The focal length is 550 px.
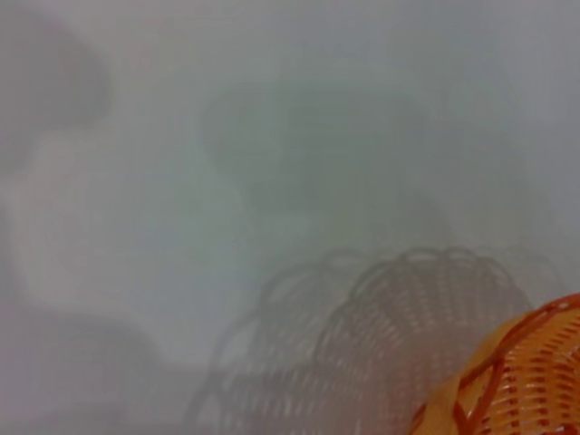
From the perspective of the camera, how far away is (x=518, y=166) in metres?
0.316

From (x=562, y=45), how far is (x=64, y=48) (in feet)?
1.048

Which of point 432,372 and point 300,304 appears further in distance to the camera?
point 432,372

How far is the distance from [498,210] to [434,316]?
0.259 ft

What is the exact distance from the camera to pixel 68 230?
163mm

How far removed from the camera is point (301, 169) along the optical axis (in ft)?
0.721

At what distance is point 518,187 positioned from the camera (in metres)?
0.314

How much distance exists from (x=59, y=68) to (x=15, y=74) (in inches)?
0.50

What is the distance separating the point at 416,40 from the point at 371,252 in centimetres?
11.0

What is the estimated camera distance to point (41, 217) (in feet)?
0.521

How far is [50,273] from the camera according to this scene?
0.521 feet

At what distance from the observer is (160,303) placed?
0.178 metres

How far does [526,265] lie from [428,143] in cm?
10.0

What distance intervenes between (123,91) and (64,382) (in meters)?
0.090

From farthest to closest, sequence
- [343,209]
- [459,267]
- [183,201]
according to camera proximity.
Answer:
1. [459,267]
2. [343,209]
3. [183,201]

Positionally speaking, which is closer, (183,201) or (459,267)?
(183,201)

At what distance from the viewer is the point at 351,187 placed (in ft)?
0.772

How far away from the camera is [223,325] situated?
0.191 meters

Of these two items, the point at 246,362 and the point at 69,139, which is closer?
the point at 69,139

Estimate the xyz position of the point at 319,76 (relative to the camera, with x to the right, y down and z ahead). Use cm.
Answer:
(1.5, -6.0, 23.0)

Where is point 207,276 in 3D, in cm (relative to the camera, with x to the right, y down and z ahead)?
(-2.6, 2.0, 18.9)

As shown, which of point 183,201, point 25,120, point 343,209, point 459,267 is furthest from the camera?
point 459,267

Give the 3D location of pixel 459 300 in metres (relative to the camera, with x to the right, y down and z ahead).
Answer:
(0.086, 0.040, 0.272)
